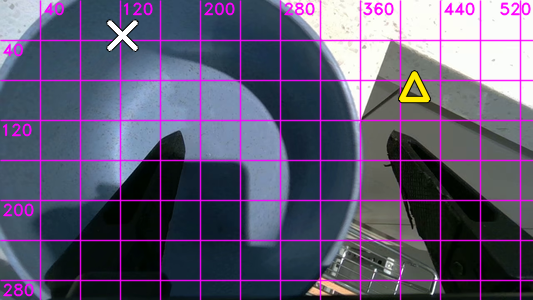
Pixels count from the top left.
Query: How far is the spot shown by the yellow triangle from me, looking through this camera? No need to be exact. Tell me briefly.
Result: That's 214 millimetres.
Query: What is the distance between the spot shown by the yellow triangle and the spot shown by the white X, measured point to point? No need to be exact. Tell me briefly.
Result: About 205 millimetres apart.
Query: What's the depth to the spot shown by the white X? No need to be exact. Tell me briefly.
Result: I'd estimate 124 millimetres.
